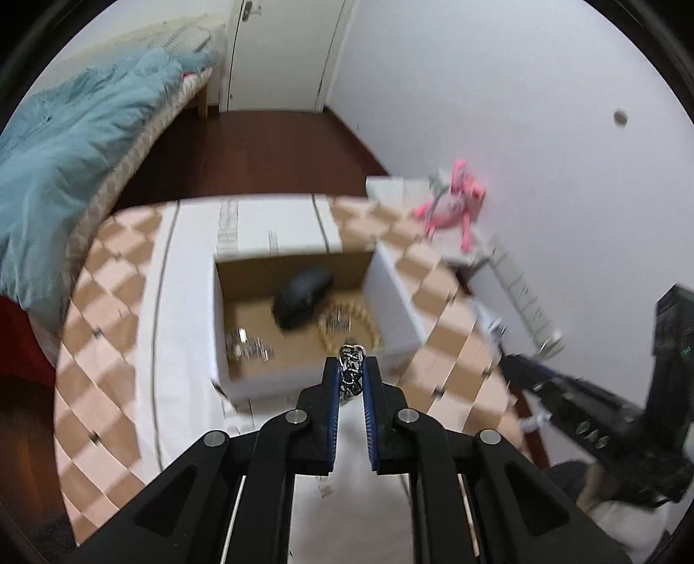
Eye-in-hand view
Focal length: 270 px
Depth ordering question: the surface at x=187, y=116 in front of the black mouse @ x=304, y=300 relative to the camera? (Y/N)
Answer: N
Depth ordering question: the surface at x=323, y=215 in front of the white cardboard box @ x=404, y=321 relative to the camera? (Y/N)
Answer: N
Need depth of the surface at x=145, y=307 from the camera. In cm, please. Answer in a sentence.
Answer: The range from the camera to the surface at x=145, y=307 is 24.1cm.
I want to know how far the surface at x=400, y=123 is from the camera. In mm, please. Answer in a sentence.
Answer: The surface at x=400, y=123 appears at a camera distance of 1146mm.
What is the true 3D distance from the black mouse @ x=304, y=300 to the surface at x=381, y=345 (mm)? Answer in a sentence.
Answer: The distance from the black mouse @ x=304, y=300 to the surface at x=381, y=345 is 102mm.
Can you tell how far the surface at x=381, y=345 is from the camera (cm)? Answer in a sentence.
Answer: Seen from the camera, the surface at x=381, y=345 lies at a depth of 29.2cm.
